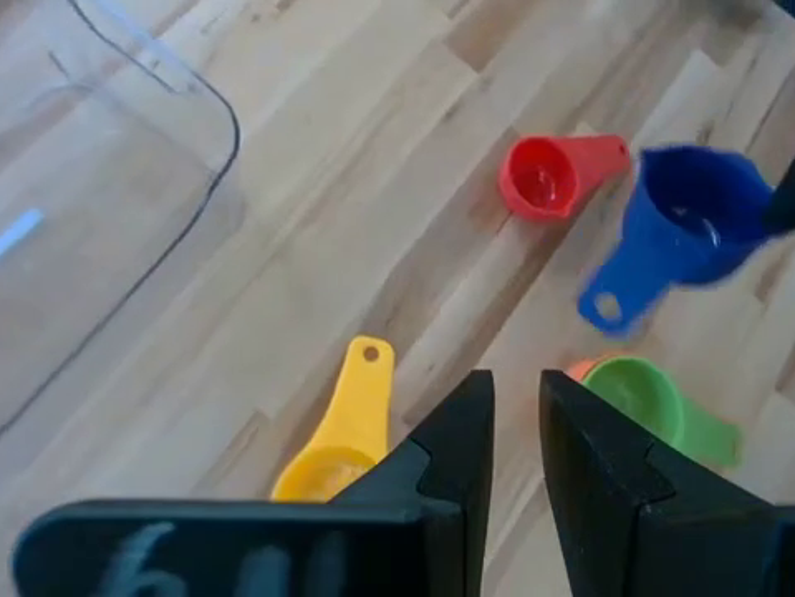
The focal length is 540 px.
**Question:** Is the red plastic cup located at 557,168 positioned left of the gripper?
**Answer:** no

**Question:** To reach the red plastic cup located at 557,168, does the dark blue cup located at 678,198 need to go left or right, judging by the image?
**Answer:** left

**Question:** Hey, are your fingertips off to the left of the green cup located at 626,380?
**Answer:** yes

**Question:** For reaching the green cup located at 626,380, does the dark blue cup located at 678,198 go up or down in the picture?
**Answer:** down

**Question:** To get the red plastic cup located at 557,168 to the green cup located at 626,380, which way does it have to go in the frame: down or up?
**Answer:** down

